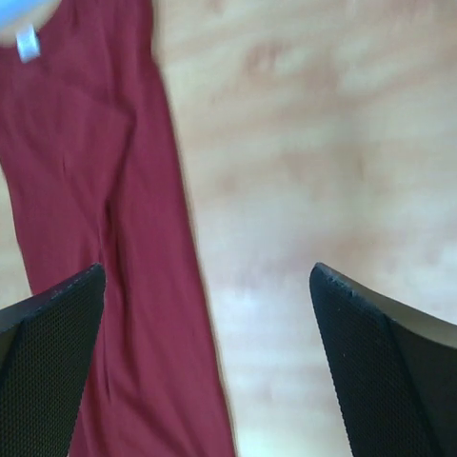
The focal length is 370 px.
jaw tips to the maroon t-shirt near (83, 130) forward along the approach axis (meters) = 0.25
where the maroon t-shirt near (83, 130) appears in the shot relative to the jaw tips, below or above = above
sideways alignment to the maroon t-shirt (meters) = left 0.14
